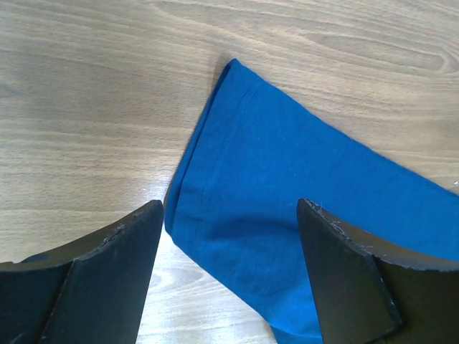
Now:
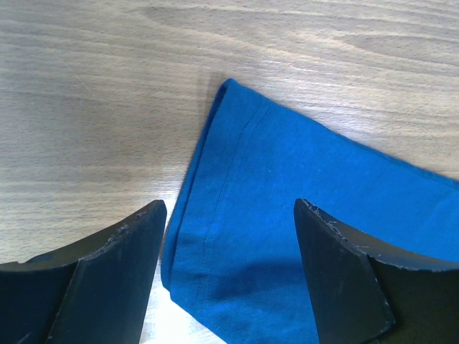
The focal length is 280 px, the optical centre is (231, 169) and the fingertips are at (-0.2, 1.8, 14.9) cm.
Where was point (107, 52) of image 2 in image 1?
[127, 32]
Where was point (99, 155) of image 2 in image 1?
[114, 114]
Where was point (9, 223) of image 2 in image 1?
[35, 167]
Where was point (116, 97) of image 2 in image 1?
[131, 68]
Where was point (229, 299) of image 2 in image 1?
[221, 240]
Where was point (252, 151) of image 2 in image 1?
[246, 120]
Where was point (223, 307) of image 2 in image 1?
[216, 245]
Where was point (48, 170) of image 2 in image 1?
[72, 124]
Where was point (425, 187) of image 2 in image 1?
[379, 168]
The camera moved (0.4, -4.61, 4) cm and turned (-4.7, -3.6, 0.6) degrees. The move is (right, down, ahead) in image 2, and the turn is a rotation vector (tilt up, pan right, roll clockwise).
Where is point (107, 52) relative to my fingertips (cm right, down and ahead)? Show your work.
Same point in image 1: (127, 32)
Lens distortion: small
Without the rotation = (127, 32) rotated by (4.7, 3.6, -0.6) degrees = (141, 7)
Parallax in y = 7 - 52 = -45 px
Pixels from centre = 7 - 169 = -162 px
Depth = (focal length * move down - pixels from centre * move ahead) / parallax = (280 * (-4.61) - (-162) * 4) / (-45) = (-1290.8 - (-648)) / (-45) = -642.8 / (-45) = 14.3 cm
Right of the camera = (x - centre x) * depth / focal length = (107 - 231) * 14.3 / 280 = -6.3 cm
Down from the camera = (y - centre y) * depth / focal length = (52 - 169) * 14.3 / 280 = -6.0 cm
Offset = (right, down, depth) - fingertips = (-6.3, -6.0, 14.3) - (-0.2, 1.8, 14.9) = (-6.1, -7.8, -0.6) cm
Is that point where the fingertips would close? no
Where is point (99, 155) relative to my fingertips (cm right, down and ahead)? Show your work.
Same point in image 1: (114, 114)
Lens distortion: small
Without the rotation = (114, 114) rotated by (4.7, 3.6, -0.6) degrees = (131, 92)
Parallax in y = 92 - 155 = -63 px
Pixels from centre = 92 - 169 = -77 px
Depth = (focal length * move down - pixels from centre * move ahead) / parallax = (280 * (-4.61) - (-77) * 4) / (-63) = (-1290.8 - (-308)) / (-63) = -982.8 / (-63) = 15.6 cm
Right of the camera = (x - centre x) * depth / focal length = (99 - 231) * 15.6 / 280 = -7.4 cm
Down from the camera = (y - centre y) * depth / focal length = (155 - 169) * 15.6 / 280 = -0.8 cm
Offset = (right, down, depth) - fingertips = (-7.4, -0.8, 15.6) - (-0.2, 1.8, 14.9) = (-7.2, -2.6, 0.7) cm
Is that point where the fingertips would close? no
